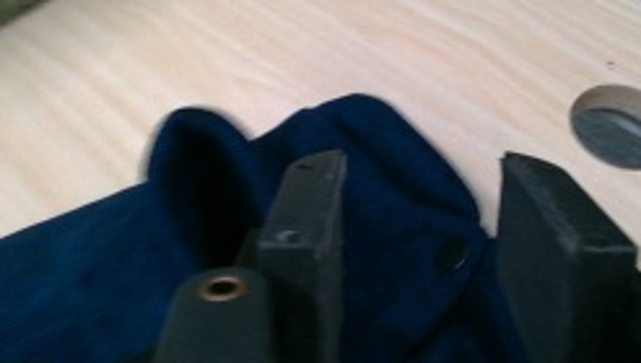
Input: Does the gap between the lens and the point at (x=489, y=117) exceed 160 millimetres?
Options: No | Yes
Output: Yes
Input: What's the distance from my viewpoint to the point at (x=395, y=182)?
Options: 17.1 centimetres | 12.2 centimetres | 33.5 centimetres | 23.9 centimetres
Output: 23.9 centimetres
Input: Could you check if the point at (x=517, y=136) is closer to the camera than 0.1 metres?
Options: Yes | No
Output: No
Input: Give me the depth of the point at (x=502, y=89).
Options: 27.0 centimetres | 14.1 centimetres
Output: 27.0 centimetres
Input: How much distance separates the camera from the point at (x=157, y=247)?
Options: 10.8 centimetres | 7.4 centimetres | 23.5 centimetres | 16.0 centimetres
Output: 23.5 centimetres
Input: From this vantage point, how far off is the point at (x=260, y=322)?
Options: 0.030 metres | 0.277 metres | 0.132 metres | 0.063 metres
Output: 0.063 metres
